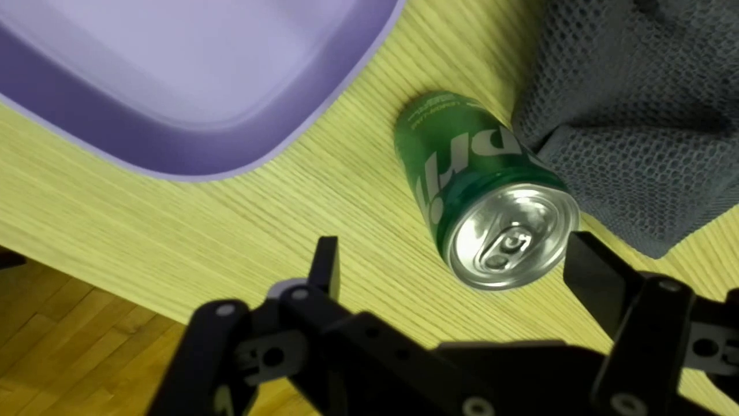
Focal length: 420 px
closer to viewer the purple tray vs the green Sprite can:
green Sprite can
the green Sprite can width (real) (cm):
5.6
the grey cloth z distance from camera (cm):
24.5
